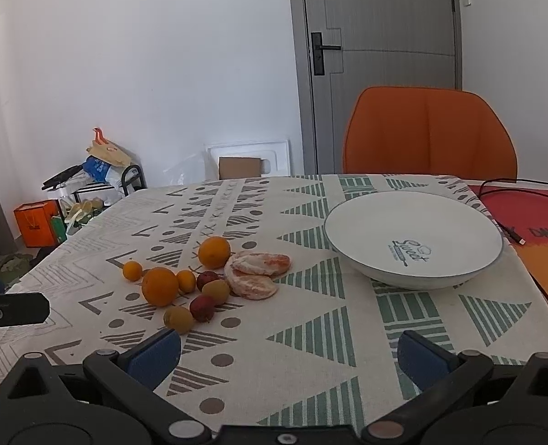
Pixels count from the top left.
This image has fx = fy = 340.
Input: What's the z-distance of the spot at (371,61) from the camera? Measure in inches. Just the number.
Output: 61.4
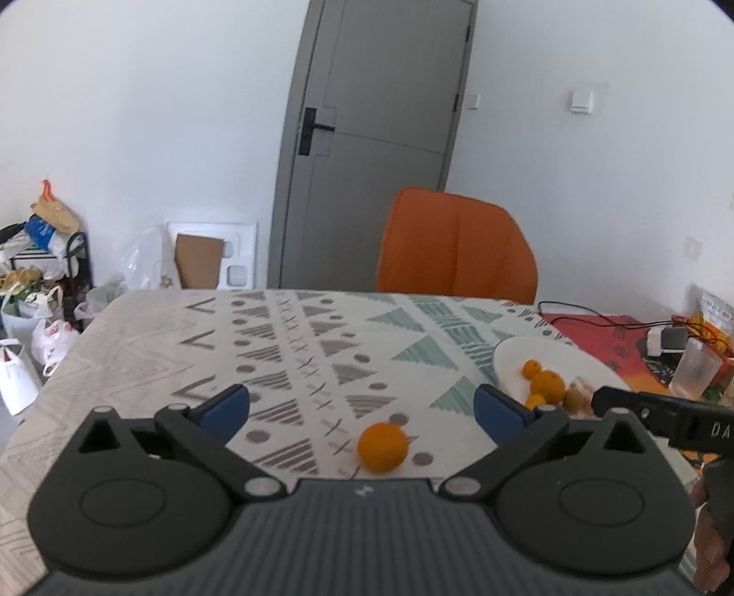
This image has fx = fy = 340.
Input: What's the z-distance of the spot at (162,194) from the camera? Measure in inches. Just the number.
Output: 53.1
